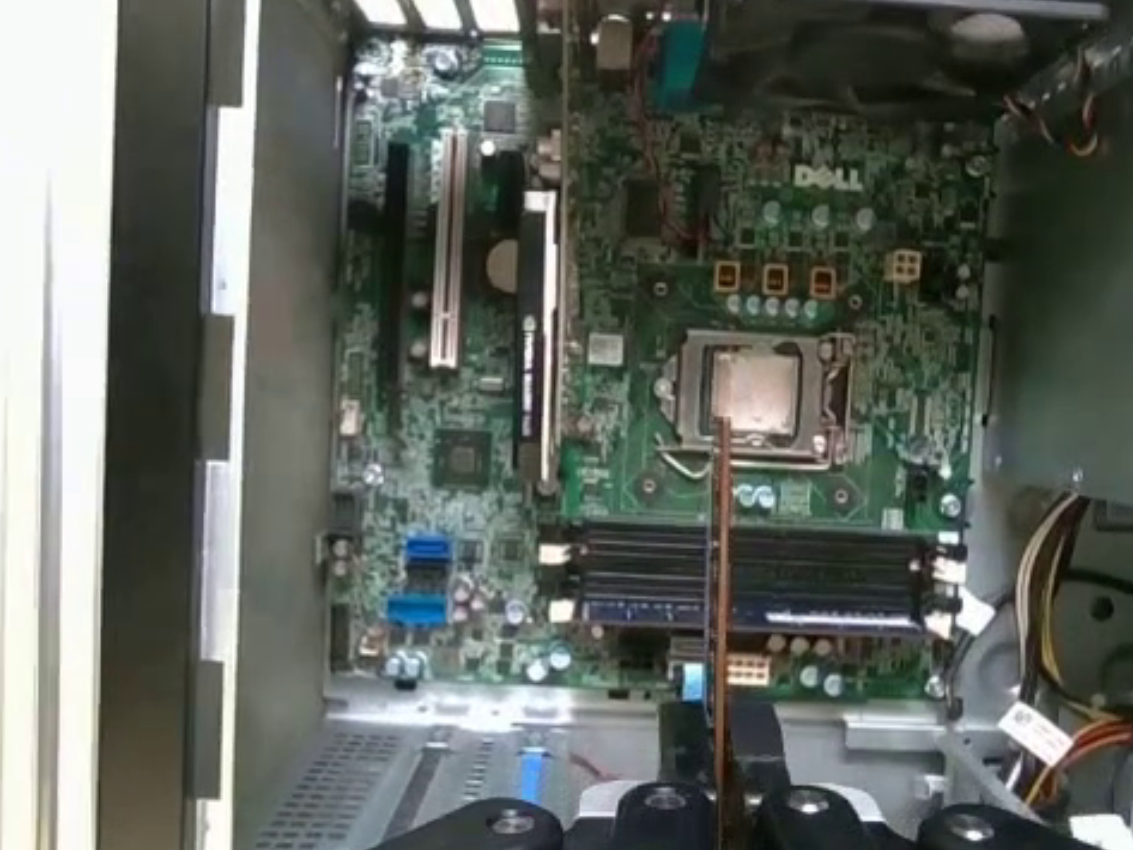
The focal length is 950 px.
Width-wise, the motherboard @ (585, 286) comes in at 24.7 cm.
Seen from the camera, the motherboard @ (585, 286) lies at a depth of 36.2 cm.
